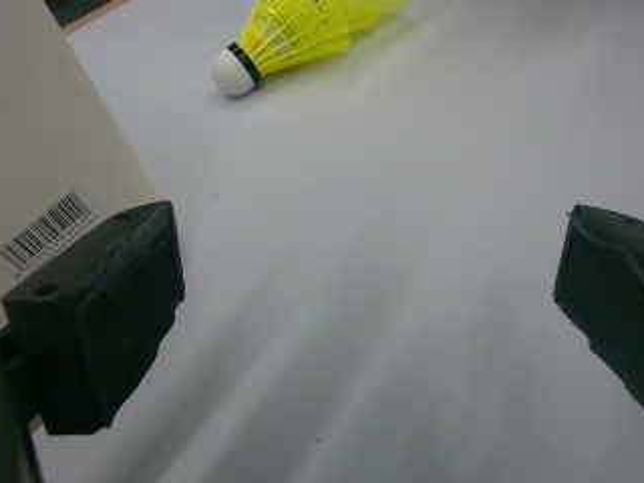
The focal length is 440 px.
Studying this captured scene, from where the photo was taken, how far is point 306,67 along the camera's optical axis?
0.287 metres

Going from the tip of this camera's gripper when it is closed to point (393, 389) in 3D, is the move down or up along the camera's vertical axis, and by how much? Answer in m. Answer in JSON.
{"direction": "down", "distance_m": 0.045}

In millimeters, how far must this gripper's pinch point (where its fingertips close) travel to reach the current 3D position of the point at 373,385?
53

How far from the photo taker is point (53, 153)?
126mm

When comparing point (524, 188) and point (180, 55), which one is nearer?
point (524, 188)

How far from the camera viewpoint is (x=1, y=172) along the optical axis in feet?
0.374

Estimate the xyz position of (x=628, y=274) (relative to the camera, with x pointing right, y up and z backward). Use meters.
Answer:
(0.052, -0.006, -0.071)

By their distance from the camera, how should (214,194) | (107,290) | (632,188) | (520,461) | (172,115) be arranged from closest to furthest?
(107,290)
(520,461)
(632,188)
(214,194)
(172,115)

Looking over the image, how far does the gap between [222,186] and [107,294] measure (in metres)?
0.152

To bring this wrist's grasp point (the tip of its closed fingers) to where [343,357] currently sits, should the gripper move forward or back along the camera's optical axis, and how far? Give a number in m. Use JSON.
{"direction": "forward", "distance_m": 0.037}

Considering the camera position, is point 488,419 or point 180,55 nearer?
point 488,419

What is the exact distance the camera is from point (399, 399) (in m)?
0.135

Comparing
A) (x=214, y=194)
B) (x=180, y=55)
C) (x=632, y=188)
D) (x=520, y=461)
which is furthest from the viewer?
(x=180, y=55)

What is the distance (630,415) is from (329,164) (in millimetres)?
156

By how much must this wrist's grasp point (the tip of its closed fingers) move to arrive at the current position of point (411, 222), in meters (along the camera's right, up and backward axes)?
(0.023, 0.010, -0.070)

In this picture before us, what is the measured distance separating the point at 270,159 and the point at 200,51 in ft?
0.535

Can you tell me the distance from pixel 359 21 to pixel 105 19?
282 mm

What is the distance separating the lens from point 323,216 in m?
0.194

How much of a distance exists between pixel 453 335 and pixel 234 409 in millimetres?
77

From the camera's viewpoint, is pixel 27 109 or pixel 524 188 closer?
pixel 27 109

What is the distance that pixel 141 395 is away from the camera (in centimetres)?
15.3

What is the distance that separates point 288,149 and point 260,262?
0.075 m

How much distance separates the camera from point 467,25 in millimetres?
285

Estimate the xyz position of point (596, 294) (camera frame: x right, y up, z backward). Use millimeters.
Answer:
(52, -10, -80)

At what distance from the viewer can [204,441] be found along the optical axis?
0.138 metres

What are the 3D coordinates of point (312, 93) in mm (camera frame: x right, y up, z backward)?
(-5, 89, -263)

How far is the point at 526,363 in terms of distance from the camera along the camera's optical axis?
0.440 ft
